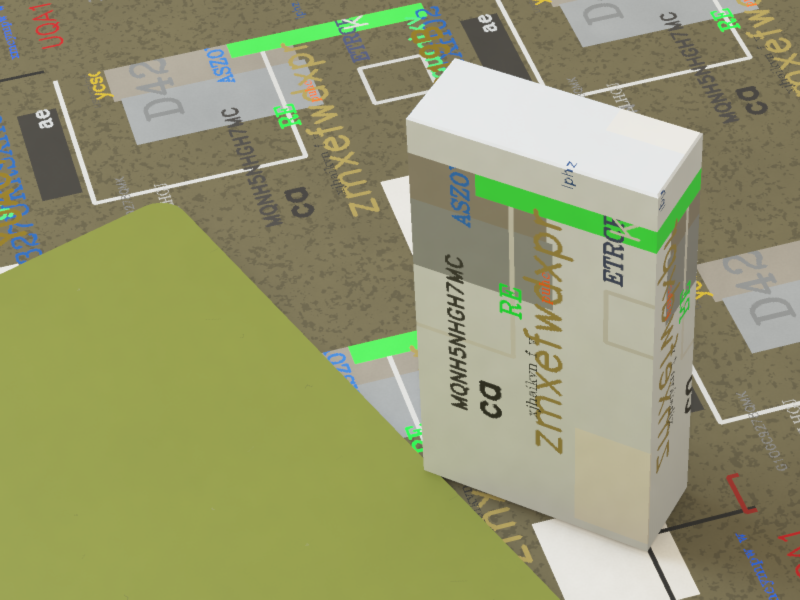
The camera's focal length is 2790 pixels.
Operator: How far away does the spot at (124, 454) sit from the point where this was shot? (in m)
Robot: 1.073 meters
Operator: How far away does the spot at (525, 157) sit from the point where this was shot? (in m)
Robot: 0.923 meters
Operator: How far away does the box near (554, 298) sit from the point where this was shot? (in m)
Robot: 0.961 meters
